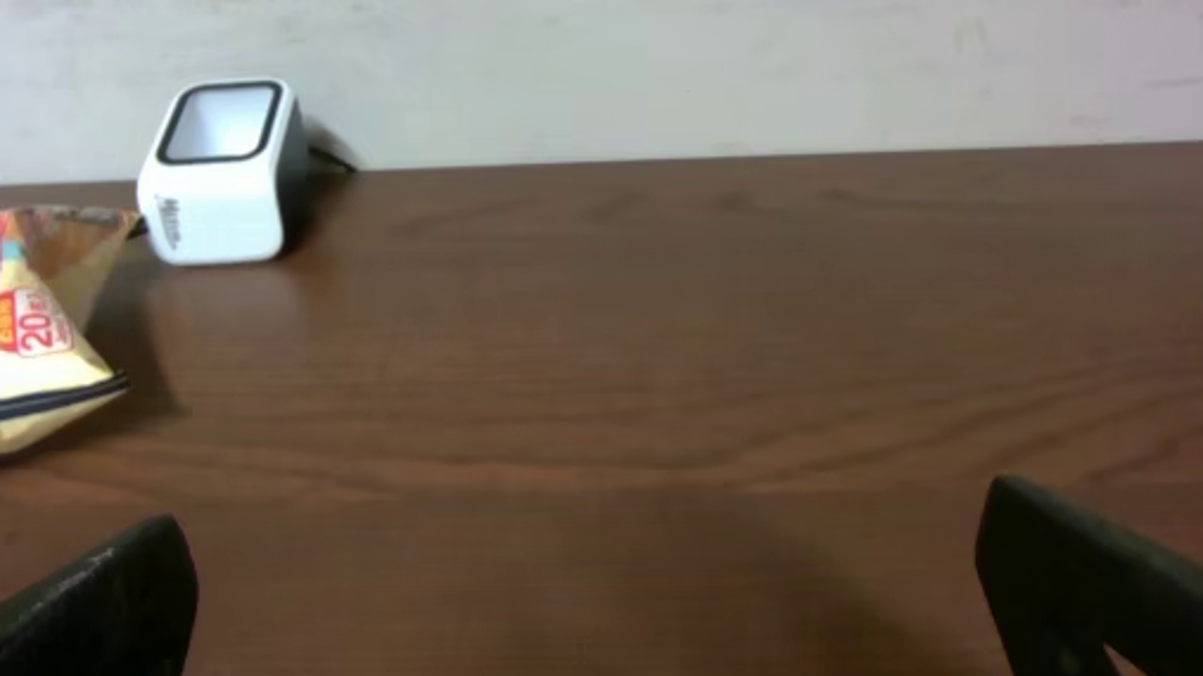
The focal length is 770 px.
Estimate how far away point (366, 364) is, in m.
0.398
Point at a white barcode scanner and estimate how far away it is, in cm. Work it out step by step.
Pixel: (226, 167)
Opposite edges: (141, 171), (307, 171)
Apparent span = 307 - 141 = 166 px
Real span ~ 10.3 cm
Distance from the camera = focal length * real span / apparent span = 770 * 10.3 / 166 = 47.8 cm
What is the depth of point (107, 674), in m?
0.080
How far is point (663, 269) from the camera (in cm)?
46.5
